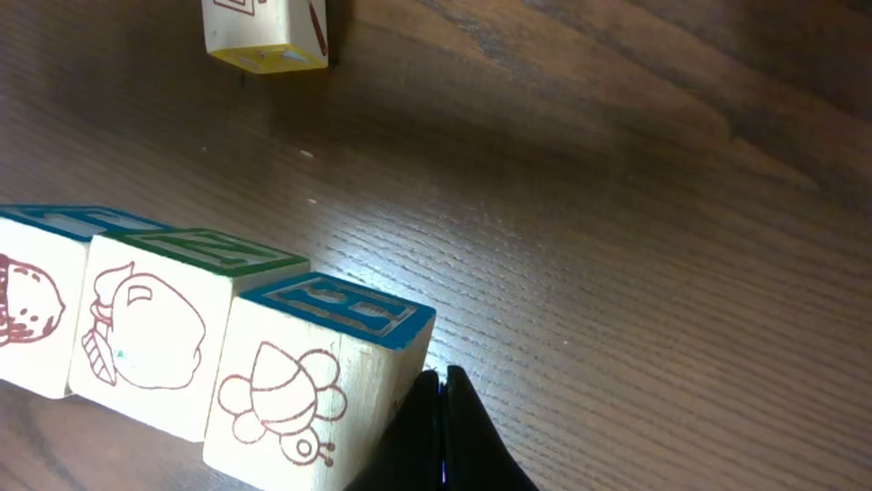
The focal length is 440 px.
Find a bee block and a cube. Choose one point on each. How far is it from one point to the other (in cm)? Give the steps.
Bee block: at (329, 340), depth ≈ 7.4 cm
Cube: at (265, 33), depth ≈ 12.8 cm
Difference across the image ≈ 8.4 cm
Depth difference = 12.8 − 7.4 = 5.4 cm
Distance = √(difference across the image² + depth difference²) = √(8.4² + 5.4²) = 10.0 cm
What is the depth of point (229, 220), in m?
0.174
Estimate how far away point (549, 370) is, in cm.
15.9
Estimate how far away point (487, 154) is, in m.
0.152
